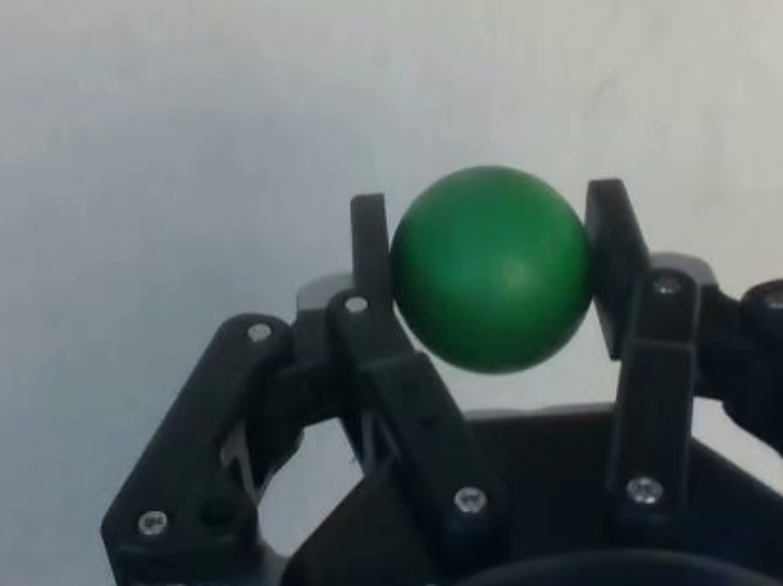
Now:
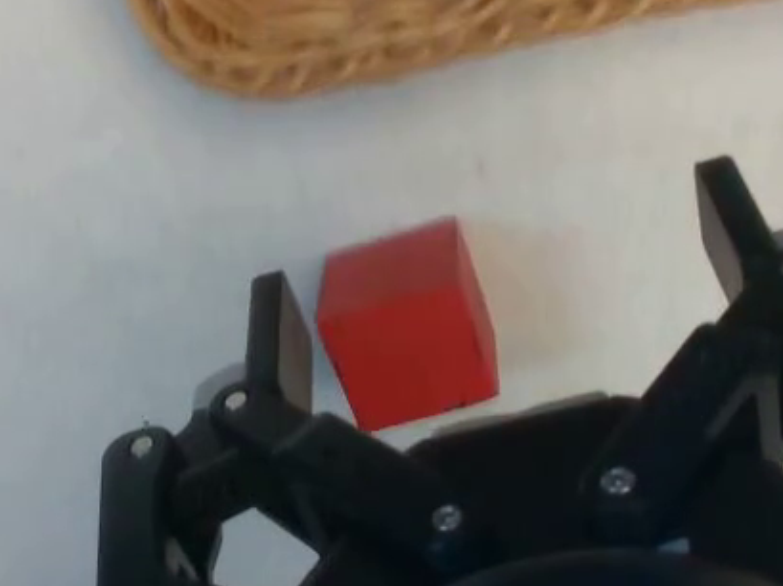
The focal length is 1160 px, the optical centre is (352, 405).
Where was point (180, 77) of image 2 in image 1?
out of view
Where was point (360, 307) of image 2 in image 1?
out of view
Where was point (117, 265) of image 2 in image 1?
out of view
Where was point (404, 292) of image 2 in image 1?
out of view
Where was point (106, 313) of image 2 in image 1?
out of view
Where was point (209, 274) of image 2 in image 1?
out of view
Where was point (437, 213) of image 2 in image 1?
out of view
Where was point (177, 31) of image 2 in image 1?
out of view
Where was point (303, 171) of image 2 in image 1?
out of view
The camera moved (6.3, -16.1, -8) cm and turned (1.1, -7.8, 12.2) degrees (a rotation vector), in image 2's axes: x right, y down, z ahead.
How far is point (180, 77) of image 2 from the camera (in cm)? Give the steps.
In image 1: out of view, so can't triangulate
Depth ≈ 38.5 cm
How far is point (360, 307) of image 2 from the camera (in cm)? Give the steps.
In image 1: out of view, so can't triangulate
Depth ≈ 37.3 cm
